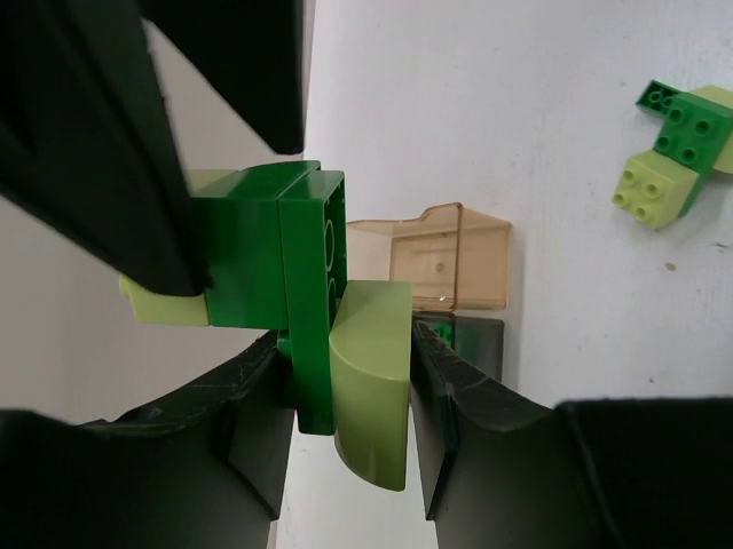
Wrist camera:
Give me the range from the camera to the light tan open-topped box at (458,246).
roughly 12.7 inches
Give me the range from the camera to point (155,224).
roughly 3.1 inches
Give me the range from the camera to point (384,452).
roughly 4.0 inches
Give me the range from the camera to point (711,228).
roughly 10.0 inches
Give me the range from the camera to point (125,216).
roughly 3.1 inches
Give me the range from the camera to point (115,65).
roughly 2.5 inches
